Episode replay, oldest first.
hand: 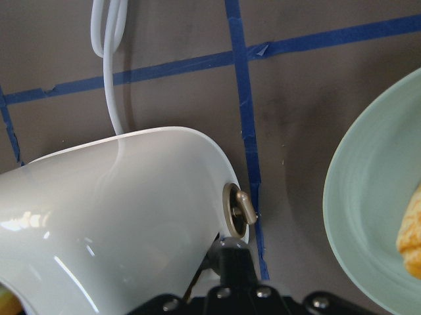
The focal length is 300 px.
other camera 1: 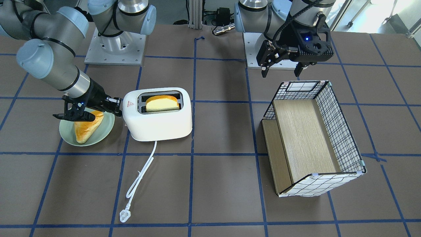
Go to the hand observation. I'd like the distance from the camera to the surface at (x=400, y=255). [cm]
22.7 centimetres
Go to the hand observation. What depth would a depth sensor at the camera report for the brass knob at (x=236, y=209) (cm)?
20.9 centimetres
